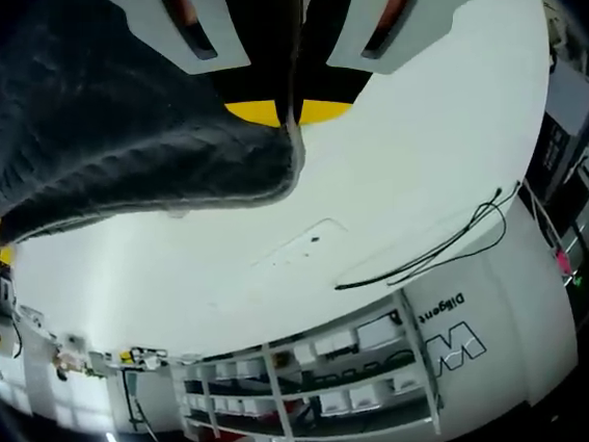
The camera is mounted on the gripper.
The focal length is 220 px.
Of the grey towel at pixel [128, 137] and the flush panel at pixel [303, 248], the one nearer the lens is the grey towel.
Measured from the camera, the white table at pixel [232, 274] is 27.8 cm away.
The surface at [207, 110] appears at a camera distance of 10.3 cm.
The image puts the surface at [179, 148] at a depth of 11.5 cm.
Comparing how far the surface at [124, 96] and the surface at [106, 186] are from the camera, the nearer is the surface at [124, 96].
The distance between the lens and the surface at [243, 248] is 23.5 cm.
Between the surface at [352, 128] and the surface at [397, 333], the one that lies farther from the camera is the surface at [397, 333].
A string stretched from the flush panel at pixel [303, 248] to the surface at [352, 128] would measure 16.1 cm.
